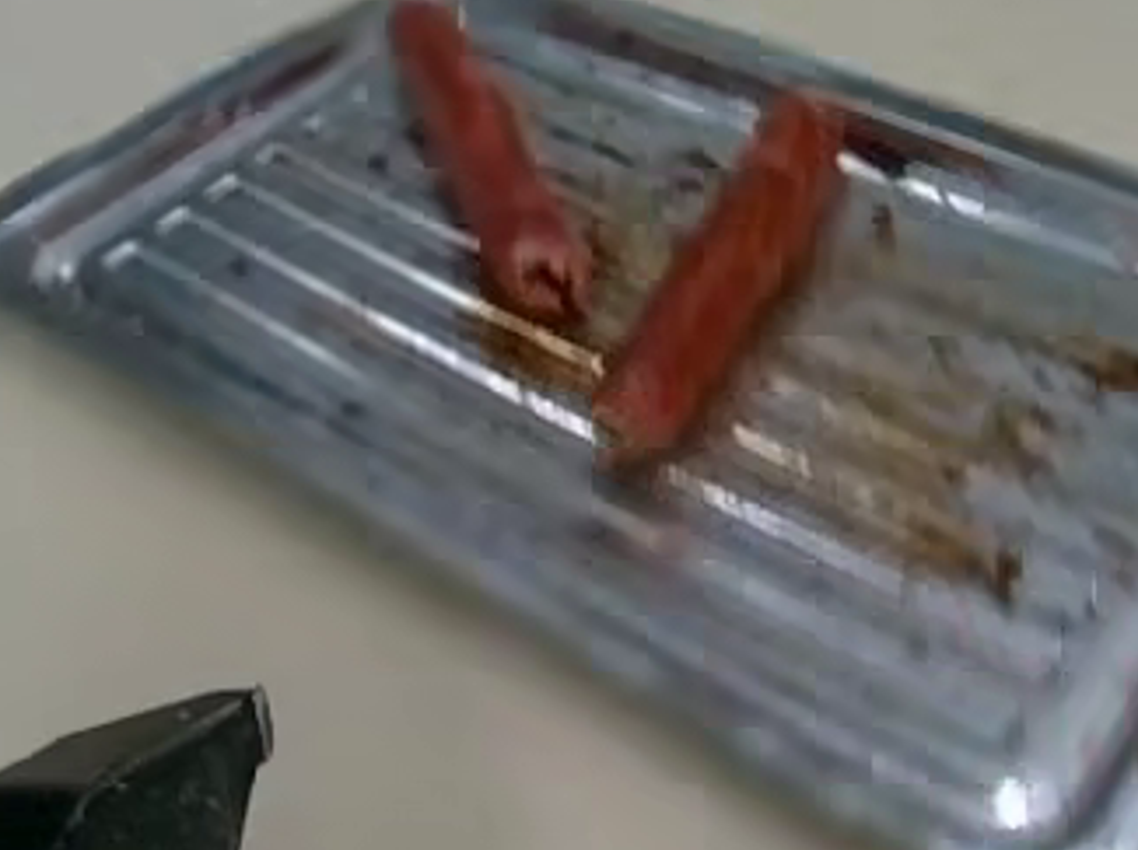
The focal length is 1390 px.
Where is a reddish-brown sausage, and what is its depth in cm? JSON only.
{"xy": [754, 239], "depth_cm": 23.8}
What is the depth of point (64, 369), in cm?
24.4
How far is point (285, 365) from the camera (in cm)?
23.7
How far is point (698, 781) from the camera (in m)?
0.187
